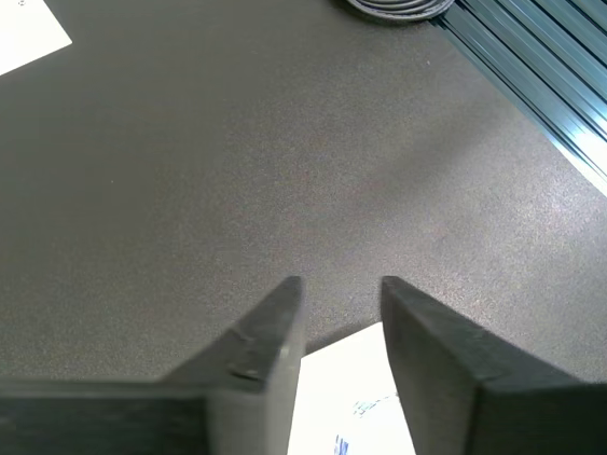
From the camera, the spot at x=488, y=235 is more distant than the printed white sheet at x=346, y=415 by 11.0 centimetres.
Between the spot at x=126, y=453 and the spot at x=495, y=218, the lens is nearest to the spot at x=126, y=453.
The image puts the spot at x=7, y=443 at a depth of 3.6 centimetres.
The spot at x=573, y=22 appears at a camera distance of 51.1 centimetres.
